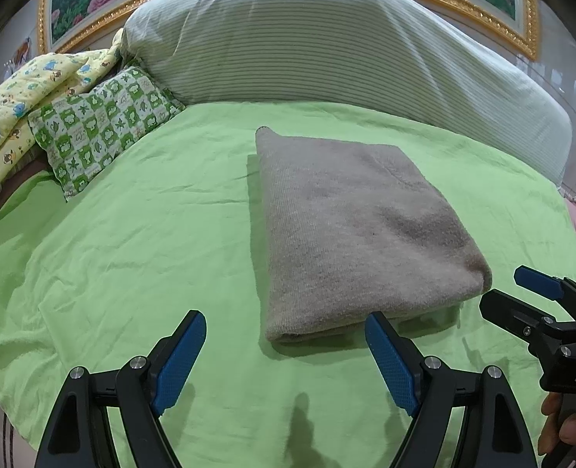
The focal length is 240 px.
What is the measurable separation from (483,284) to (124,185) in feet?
1.755

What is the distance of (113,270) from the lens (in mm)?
235

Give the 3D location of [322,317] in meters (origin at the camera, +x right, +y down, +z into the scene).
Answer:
(0.026, 0.062, 0.168)

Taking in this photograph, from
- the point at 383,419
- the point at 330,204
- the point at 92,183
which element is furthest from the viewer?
the point at 92,183

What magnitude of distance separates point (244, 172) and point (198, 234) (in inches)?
5.23

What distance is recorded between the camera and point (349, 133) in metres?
0.432

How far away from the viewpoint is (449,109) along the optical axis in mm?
432

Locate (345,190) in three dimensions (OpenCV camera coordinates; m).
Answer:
(0.062, -0.048, 0.249)

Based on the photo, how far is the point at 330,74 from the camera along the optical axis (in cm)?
42.5

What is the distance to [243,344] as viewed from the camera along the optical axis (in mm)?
187

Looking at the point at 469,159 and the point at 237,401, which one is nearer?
the point at 237,401

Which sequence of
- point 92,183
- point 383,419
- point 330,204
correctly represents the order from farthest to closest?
point 92,183 > point 330,204 > point 383,419

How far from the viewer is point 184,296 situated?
0.711ft

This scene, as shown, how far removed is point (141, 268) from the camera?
0.782 ft

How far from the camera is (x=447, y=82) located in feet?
1.270

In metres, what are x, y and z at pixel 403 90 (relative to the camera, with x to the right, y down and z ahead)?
(0.263, -0.333, 0.429)

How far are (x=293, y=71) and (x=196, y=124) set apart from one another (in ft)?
0.797

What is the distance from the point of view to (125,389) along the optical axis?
51 millimetres

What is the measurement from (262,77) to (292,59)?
0.286 feet

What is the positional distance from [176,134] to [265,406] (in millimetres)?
508

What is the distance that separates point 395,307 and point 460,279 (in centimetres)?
7.7

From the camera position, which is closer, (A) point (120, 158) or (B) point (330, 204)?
(B) point (330, 204)
